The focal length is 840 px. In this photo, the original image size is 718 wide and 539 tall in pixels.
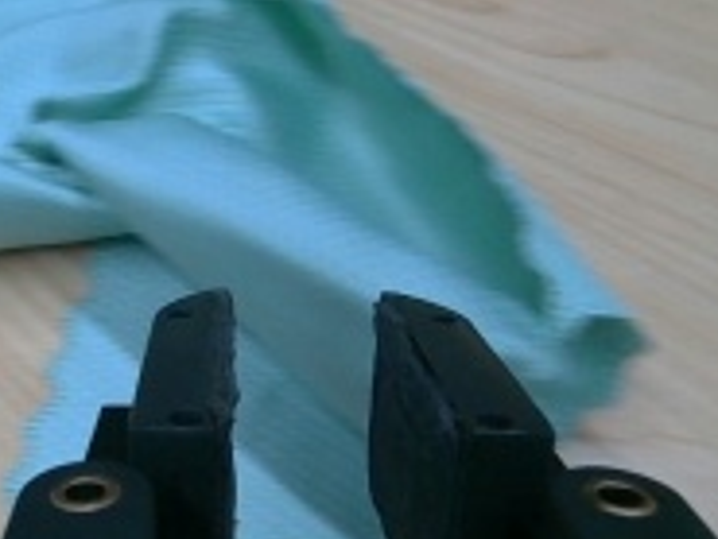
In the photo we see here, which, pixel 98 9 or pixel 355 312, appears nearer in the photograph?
pixel 355 312

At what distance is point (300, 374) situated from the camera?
0.174m

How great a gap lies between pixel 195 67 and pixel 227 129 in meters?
0.021

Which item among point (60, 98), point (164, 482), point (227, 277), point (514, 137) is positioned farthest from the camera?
point (514, 137)

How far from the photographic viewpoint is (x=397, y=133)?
20.6 centimetres

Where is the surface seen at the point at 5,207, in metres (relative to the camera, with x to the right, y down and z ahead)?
(-0.079, -0.014, 0.181)

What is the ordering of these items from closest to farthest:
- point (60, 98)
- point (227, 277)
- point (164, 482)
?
point (164, 482)
point (227, 277)
point (60, 98)

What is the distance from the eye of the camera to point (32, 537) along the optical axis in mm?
62

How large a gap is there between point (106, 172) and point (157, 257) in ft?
0.087

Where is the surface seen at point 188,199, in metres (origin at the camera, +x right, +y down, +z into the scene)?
(-0.036, -0.014, 0.173)

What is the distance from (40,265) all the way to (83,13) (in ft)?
0.237

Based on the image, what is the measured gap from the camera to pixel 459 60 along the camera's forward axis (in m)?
0.244

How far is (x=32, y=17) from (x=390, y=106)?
4.15 inches

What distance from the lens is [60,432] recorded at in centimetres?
16.6

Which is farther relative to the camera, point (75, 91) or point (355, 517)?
point (75, 91)

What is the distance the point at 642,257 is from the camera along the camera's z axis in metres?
0.202

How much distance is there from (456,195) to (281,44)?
0.064 m

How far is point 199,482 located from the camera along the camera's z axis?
73 mm

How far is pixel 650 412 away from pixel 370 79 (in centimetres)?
10.2

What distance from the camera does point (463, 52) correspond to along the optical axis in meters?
0.246

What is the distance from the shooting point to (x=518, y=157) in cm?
22.1

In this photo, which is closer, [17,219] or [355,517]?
[355,517]

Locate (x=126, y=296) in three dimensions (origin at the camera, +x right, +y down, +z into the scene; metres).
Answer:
(-0.054, 0.006, 0.188)
